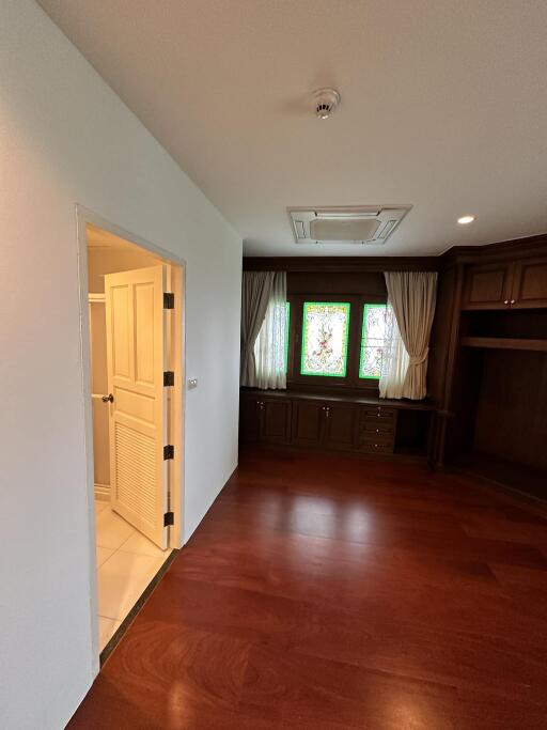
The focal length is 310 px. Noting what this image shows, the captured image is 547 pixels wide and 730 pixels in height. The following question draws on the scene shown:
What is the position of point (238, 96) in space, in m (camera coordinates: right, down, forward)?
(-0.14, -1.11, 1.28)

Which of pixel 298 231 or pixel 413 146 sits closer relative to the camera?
pixel 413 146

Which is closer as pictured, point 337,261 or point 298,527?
point 298,527

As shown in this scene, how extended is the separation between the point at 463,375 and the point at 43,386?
4.02m

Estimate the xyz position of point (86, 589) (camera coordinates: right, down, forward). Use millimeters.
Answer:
(-795, 951, 1313)

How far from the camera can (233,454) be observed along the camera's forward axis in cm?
348

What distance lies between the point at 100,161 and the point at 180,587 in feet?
7.56

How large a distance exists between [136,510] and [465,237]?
151 inches

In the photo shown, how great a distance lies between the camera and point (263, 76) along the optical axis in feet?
3.86

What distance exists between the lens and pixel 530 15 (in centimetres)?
92

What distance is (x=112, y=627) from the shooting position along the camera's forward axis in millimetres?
1641

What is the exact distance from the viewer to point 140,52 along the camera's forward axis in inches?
43.5

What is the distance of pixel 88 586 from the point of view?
1326 millimetres

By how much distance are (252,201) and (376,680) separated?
2.91 m

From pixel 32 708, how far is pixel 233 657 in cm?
82

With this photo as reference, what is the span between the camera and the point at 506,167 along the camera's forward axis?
5.68 ft

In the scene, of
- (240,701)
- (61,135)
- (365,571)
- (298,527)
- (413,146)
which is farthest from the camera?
(298,527)

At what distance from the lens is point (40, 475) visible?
106 cm

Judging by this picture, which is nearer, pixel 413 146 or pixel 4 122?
pixel 4 122

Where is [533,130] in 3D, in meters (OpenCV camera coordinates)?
(1.19, -1.07, 1.41)

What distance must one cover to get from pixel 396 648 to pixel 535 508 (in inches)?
87.7

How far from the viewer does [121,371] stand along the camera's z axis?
2385 millimetres

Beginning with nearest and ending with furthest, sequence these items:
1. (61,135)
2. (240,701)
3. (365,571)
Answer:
1. (61,135)
2. (240,701)
3. (365,571)
